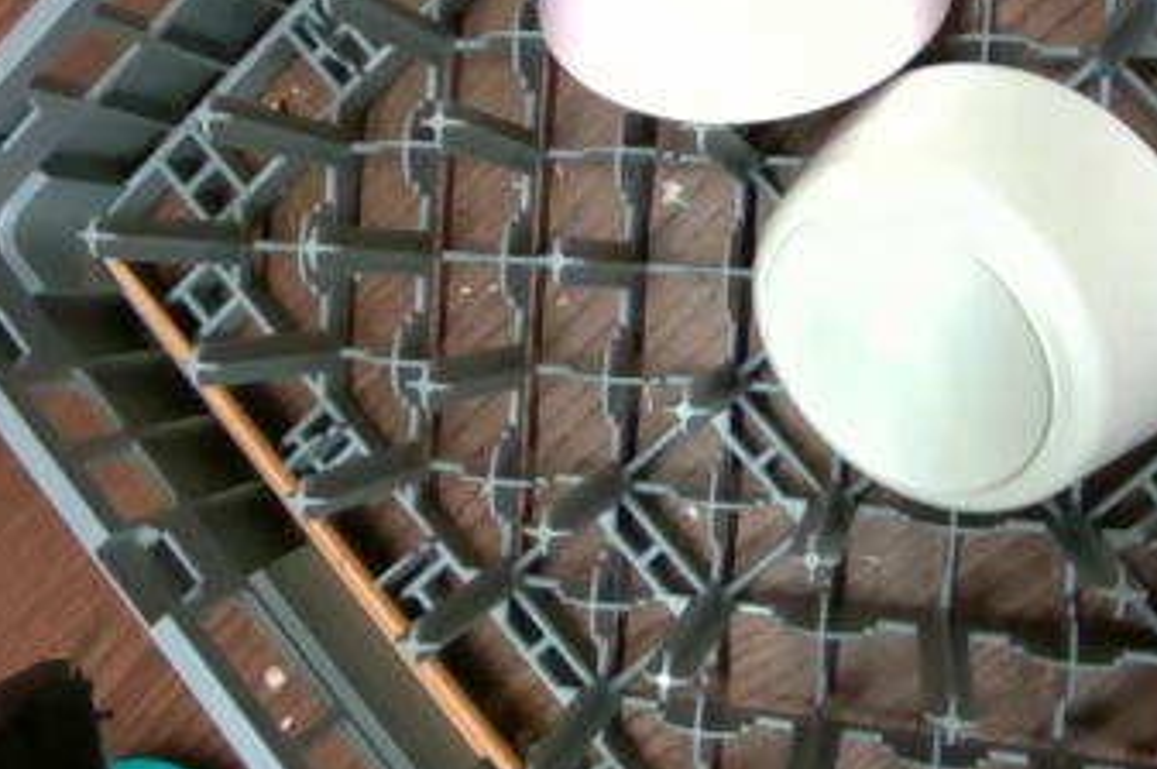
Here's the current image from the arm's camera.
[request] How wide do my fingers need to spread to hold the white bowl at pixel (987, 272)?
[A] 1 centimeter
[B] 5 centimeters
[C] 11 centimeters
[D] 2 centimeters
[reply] C
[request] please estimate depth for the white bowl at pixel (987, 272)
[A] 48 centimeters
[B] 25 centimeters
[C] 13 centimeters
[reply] B
